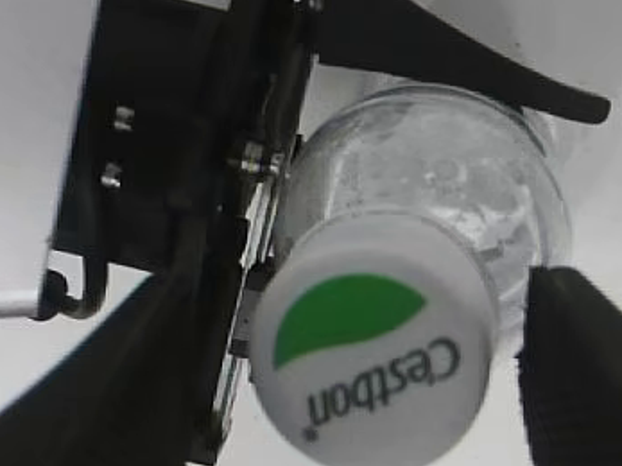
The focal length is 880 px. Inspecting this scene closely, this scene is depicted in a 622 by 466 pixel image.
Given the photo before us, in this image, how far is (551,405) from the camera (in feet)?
0.347

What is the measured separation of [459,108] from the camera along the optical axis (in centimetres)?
18.0

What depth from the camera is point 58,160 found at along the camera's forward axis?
136 mm

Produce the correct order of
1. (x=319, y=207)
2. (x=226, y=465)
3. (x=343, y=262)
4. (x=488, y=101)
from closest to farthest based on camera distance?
(x=343, y=262) < (x=319, y=207) < (x=488, y=101) < (x=226, y=465)

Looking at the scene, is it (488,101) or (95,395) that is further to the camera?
(488,101)

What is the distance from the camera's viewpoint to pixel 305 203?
6.69 inches

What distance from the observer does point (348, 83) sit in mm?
278

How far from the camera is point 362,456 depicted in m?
0.110

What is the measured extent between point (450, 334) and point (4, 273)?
72 mm

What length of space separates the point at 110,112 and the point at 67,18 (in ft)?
0.169

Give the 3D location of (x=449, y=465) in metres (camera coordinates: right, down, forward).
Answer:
(0.048, 0.079, 0.308)

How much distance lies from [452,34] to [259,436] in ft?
0.606

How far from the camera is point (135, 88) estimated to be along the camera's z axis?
0.182m

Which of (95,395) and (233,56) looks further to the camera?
(233,56)

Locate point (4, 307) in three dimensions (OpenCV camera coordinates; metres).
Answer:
(-0.047, 0.011, 0.142)

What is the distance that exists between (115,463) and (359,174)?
0.088 m

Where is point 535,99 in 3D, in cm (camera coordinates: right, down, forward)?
(5.1, -3.0, 19.6)

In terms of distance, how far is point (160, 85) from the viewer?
0.601 feet

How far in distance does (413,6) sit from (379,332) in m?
0.104

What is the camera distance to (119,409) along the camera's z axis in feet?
0.302

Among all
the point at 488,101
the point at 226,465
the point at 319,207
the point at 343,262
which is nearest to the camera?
the point at 343,262

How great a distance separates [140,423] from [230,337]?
127 millimetres

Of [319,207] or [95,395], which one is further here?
[319,207]
